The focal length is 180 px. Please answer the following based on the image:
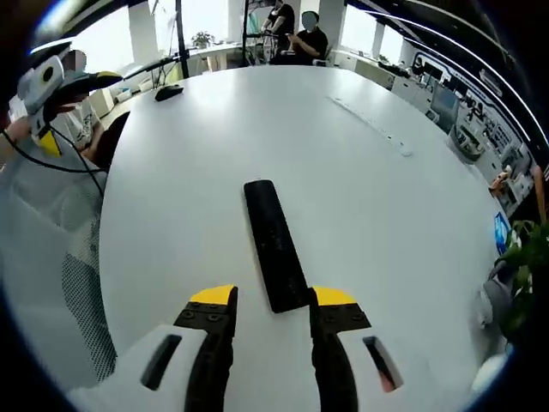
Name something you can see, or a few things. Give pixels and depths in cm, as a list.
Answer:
- white bench (386, 223): 21.0 cm

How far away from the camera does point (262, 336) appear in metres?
0.134

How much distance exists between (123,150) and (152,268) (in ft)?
0.983

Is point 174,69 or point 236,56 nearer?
point 236,56

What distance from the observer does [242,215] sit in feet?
0.683

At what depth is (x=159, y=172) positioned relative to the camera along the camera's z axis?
24.5 centimetres

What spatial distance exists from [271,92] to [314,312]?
1.715ft

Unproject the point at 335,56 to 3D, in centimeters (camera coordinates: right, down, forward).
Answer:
(120.5, -288.6, 243.0)

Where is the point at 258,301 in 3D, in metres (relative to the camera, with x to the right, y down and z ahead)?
(-0.014, 0.091, 0.154)

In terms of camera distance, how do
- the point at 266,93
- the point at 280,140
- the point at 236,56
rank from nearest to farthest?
the point at 280,140 → the point at 266,93 → the point at 236,56

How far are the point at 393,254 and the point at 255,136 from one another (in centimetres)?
28.4

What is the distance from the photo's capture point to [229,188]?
230 millimetres

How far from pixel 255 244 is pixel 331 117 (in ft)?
1.120

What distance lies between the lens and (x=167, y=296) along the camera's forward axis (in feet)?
0.480

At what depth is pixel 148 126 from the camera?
334 millimetres

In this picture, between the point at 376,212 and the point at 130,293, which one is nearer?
the point at 130,293

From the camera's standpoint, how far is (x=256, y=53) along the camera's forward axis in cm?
168.7

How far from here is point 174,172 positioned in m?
0.245
